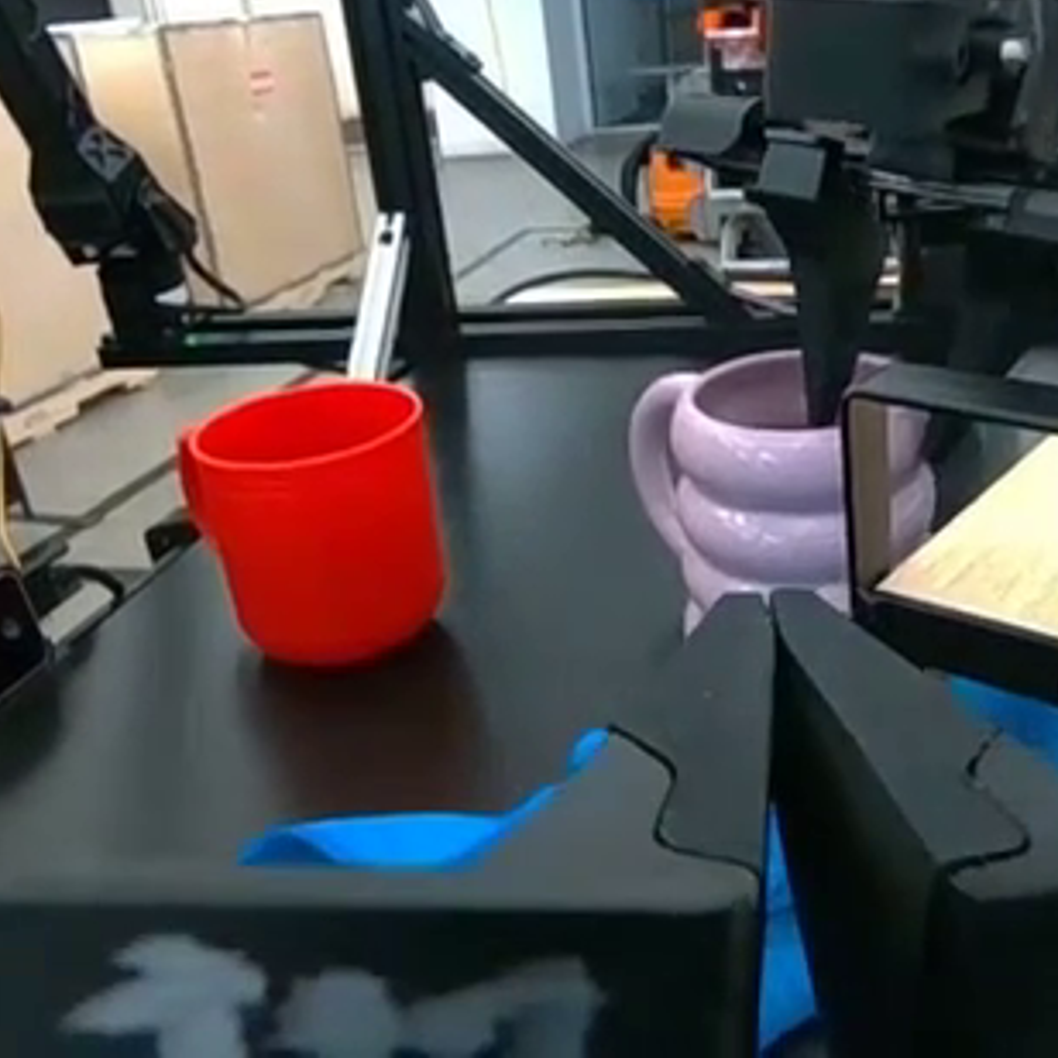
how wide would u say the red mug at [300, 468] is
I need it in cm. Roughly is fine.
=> 8 cm
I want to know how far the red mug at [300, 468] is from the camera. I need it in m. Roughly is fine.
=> 0.39 m
